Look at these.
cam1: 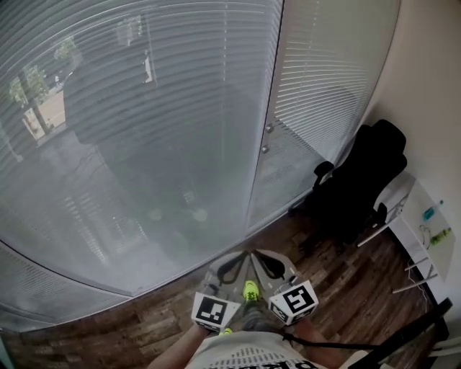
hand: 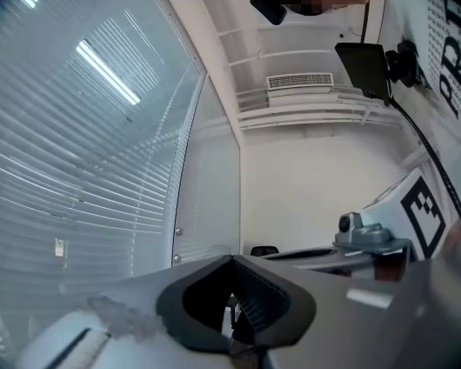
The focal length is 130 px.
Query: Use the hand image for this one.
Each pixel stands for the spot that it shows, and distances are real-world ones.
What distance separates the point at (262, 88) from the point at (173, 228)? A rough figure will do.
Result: 2.4 m
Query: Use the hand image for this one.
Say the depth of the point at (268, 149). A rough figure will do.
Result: 2.2 m
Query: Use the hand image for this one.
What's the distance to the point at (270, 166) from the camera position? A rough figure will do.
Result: 2.1 m
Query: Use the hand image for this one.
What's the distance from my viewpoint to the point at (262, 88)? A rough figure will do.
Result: 1.9 m
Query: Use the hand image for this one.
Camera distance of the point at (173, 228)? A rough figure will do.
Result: 0.5 m
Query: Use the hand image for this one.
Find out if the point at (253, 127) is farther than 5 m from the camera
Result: no
